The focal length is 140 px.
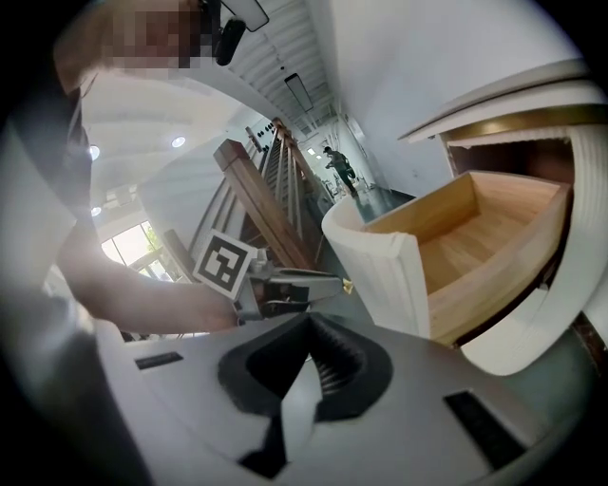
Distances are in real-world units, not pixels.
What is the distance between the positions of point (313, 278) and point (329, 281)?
2.1 centimetres

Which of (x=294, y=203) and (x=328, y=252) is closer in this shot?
(x=294, y=203)

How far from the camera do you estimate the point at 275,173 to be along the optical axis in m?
1.35

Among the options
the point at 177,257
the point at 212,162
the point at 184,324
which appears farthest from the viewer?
the point at 212,162

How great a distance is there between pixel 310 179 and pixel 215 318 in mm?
2797

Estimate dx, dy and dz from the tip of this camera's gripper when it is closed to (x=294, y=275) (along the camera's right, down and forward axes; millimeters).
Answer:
(-11, -5, 88)

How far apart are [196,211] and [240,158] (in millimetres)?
1694

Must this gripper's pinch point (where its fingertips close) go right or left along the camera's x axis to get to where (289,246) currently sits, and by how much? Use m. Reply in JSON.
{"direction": "left", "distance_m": 0.114}

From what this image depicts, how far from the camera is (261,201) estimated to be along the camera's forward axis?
836 millimetres

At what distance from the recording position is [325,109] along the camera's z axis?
9.464 feet

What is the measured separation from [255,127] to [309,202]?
6.48 metres

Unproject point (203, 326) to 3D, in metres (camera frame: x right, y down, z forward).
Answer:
(-0.132, 0.108, 0.142)

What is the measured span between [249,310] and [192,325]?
3.15 inches

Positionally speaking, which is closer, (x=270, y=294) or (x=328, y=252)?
(x=270, y=294)

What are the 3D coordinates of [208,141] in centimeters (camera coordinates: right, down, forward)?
(-228.7, -230.6, 249.7)

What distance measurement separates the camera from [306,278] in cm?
18.5

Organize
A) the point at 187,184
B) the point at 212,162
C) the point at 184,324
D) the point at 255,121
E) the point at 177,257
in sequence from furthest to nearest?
1. the point at 255,121
2. the point at 212,162
3. the point at 187,184
4. the point at 177,257
5. the point at 184,324

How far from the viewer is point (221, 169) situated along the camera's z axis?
0.79 metres

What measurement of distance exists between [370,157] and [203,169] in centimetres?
340.5

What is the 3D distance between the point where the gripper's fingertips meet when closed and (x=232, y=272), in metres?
0.09

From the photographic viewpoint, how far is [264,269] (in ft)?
0.63

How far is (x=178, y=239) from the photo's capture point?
137.4 cm

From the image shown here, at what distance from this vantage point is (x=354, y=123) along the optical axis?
2304 mm

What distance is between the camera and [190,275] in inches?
54.95

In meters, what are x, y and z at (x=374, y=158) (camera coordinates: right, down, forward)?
(1.320, -1.645, 2.416)

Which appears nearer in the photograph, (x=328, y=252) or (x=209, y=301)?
(x=209, y=301)

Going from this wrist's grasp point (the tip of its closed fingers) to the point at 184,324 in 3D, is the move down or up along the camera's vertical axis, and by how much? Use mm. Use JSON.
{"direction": "down", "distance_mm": 49}
